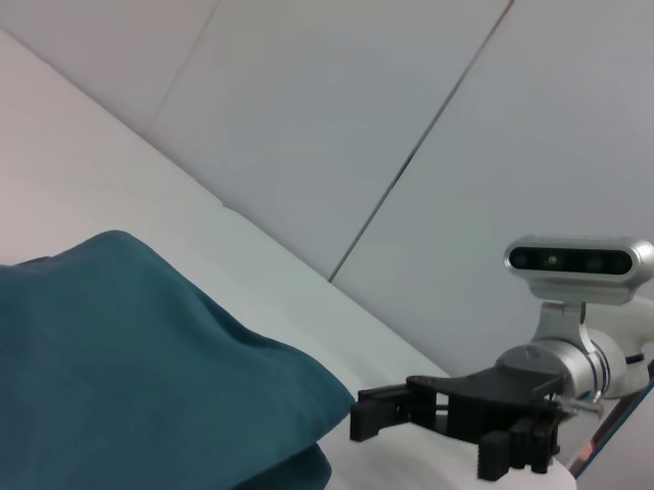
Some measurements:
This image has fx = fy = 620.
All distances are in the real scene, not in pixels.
Going straight from pixel (29, 89) to pixel (171, 53) covers 230 mm.
The distance from the camera to pixel (498, 289) is 829 mm.
The camera is separated from pixel (171, 53) by 981 mm.
The z-distance from the camera to pixel (79, 62) is 1037 mm.
Measured from the camera, the closer of pixel (85, 63) and pixel (343, 250) is pixel (343, 250).
The camera sees pixel (191, 308) at a depth of 385 mm.
The camera sees pixel (29, 89) at a depth of 839 mm.
